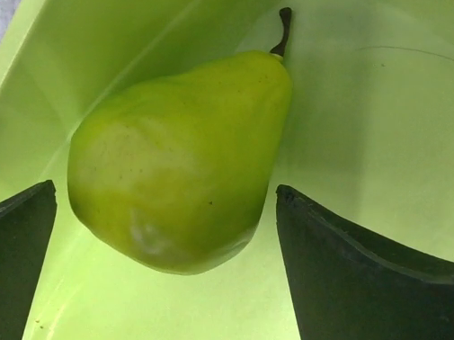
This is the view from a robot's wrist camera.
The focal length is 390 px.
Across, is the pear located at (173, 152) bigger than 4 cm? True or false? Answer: true
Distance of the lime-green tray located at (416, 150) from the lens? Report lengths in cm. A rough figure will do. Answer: Depth: 14 cm.
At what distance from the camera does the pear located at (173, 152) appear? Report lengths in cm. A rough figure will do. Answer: It's about 12 cm away.
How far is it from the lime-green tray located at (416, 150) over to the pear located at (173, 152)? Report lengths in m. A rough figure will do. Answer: 0.09 m or so.
